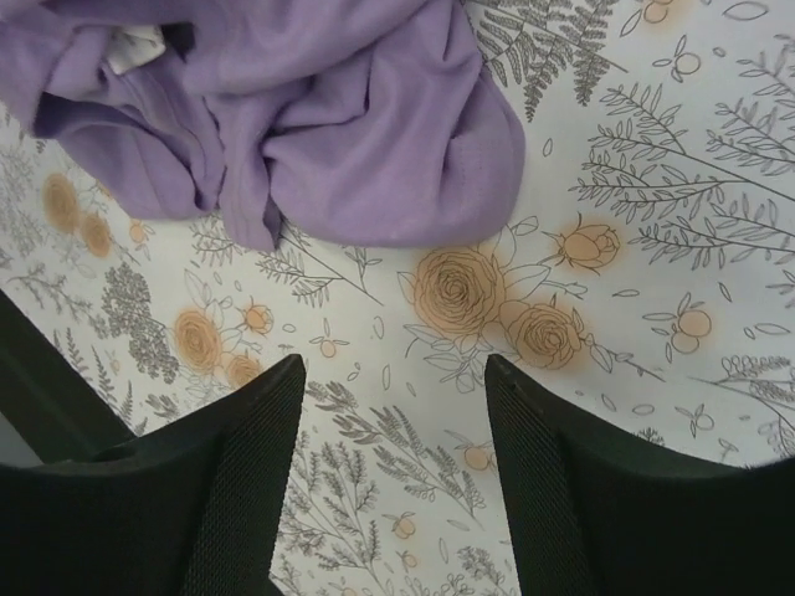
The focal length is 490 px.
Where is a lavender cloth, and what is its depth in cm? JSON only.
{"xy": [365, 124], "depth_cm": 18.3}
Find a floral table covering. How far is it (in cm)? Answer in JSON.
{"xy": [636, 284], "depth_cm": 17.5}
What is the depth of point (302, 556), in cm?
29.0
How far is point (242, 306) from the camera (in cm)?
26.9
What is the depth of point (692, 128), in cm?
15.7
